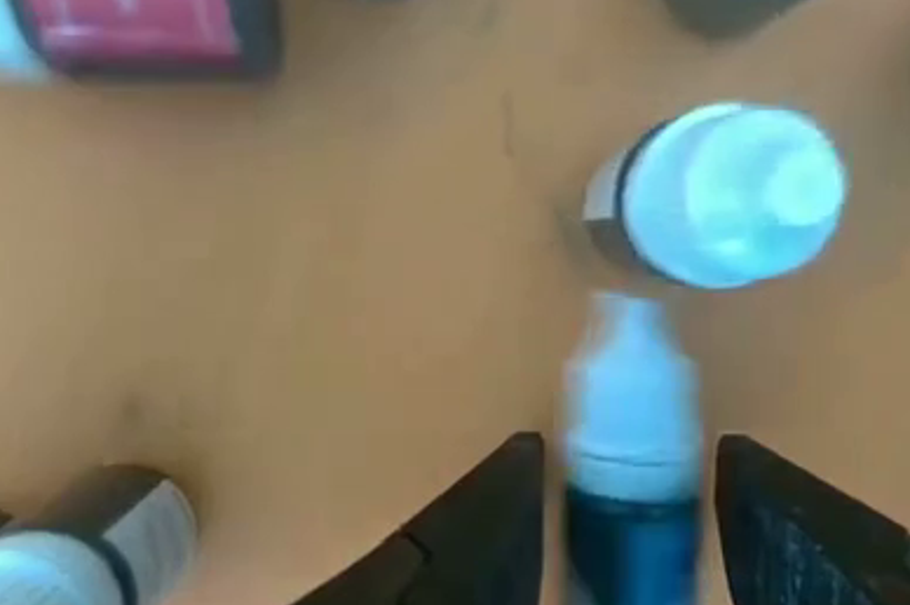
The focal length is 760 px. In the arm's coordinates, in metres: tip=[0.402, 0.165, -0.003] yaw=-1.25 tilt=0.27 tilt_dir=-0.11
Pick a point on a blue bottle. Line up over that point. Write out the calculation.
Blue bottle: at (634, 444)
Where the gripper would land: (624, 491)
Error right in the picture ≈ -0.001 m
Error up in the picture ≈ 0.009 m
Picture right, in the arm's axes = (cos(yaw), sin(yaw)) = (cos(-1.25), sin(-1.25)) = (0.315, -0.949)
Picture up, in the arm's axes = (-sin(yaw), cos(yaw)) = (0.949, 0.315)
Move = error right * picture right + error up * picture up = -0.001 * (0.315, -0.949) + 0.009 * (0.949, 0.315) = (0.008, 0.004) m
New position = tip + move = (0.402, 0.165) + (0.008, 0.004) = (0.410, 0.169) m
Length of the move = sqrt(0.008^2 + 0.004^2) = 0.009 m
Lined up before moving (within 0.02 m)? 0.009 < 0.02, so yes
